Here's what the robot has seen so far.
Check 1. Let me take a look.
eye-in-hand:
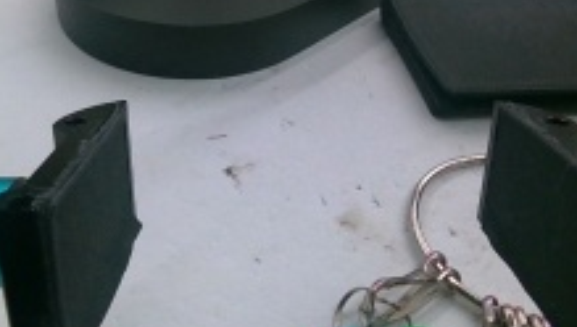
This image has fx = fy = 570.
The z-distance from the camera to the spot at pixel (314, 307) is 19.1 centimeters.
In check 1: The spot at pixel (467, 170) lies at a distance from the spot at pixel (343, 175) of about 5.4 centimeters.
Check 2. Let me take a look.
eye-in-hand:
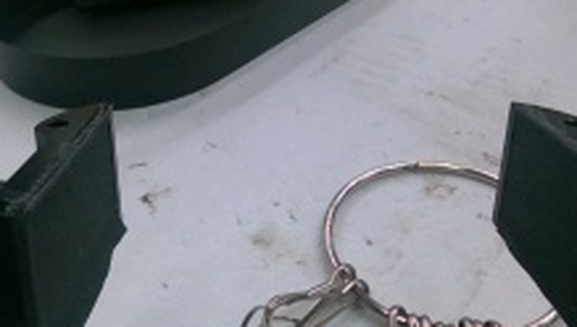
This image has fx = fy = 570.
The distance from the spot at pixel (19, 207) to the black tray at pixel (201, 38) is 21.2 centimeters.
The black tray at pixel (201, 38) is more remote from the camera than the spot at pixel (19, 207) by 20.2 centimeters.
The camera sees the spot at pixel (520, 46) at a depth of 32.3 centimeters.
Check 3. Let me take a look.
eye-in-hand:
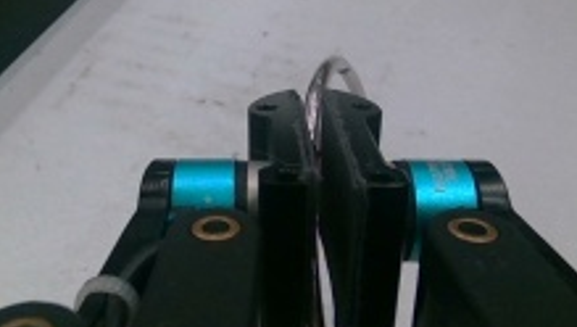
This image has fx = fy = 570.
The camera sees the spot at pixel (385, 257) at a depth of 8.5 centimeters.
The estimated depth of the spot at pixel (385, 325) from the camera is 8.9 centimeters.
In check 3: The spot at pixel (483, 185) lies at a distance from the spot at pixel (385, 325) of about 2.6 centimeters.
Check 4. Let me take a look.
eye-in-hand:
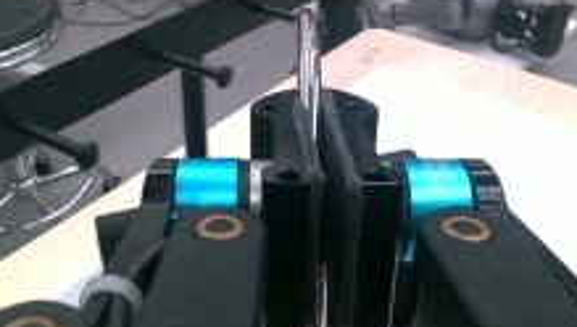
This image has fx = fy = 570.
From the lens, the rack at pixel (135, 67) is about 22.8 centimeters away.
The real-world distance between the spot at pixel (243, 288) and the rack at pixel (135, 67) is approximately 18.2 centimeters.
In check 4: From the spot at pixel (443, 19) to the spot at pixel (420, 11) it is 8.1 centimeters.
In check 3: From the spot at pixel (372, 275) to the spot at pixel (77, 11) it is 23.0 centimeters.
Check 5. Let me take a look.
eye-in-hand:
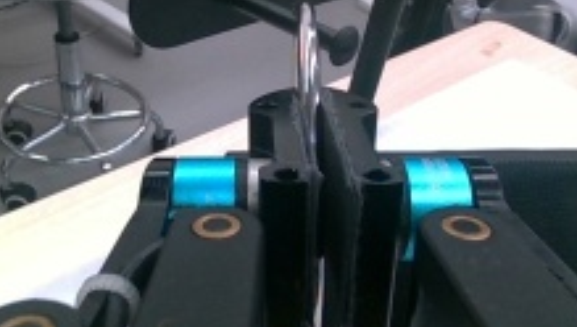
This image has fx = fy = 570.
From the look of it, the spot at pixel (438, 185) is 8.7 centimeters from the camera.
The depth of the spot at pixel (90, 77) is 129.5 centimeters.
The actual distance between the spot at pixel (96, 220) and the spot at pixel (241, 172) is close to 26.8 centimeters.
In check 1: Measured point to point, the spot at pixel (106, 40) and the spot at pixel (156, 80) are 3.0 centimeters apart.
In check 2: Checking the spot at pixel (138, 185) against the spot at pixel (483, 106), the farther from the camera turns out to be the spot at pixel (483, 106).
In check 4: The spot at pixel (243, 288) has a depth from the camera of 6.4 centimeters.
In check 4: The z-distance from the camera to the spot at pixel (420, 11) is 189.4 centimeters.
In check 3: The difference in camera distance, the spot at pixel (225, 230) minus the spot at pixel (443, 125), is -14.5 centimeters.
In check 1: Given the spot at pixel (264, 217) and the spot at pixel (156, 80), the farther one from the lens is the spot at pixel (156, 80).
